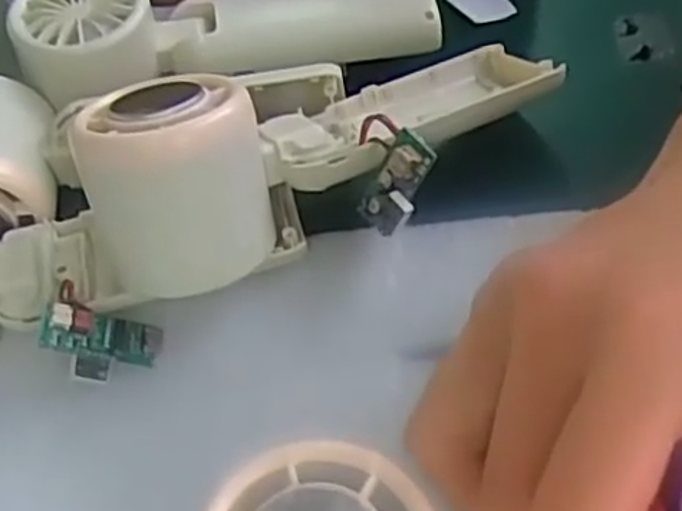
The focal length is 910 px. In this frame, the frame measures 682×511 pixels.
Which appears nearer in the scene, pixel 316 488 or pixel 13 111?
pixel 316 488

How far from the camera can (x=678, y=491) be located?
17.2 cm

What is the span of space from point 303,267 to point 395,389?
0.052m

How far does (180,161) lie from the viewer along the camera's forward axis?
262mm

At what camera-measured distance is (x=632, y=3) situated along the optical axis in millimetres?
367

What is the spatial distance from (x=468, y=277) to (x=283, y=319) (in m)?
0.061

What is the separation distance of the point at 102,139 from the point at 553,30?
20.0 centimetres

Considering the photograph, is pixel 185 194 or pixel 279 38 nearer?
pixel 185 194

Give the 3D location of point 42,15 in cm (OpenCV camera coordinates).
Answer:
(-11.4, -9.1, 34.1)

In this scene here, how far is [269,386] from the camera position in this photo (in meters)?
0.282

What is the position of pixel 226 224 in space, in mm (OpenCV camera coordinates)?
(-35, -9, 274)

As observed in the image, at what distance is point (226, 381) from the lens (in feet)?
0.935

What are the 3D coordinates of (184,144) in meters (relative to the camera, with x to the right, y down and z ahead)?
(-0.045, -0.032, 0.260)

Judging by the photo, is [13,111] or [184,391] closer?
[184,391]

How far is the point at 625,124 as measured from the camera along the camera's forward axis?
0.348 metres

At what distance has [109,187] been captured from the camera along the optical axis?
265 mm

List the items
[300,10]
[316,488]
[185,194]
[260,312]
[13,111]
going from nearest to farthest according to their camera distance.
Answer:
[316,488], [185,194], [260,312], [13,111], [300,10]

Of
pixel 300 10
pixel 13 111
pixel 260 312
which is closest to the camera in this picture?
pixel 260 312

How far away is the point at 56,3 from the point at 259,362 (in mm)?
166

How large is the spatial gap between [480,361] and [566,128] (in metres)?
0.175

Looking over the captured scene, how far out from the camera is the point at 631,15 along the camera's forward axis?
36.5 centimetres

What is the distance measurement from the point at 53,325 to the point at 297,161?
0.091 meters

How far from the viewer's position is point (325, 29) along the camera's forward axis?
361 millimetres
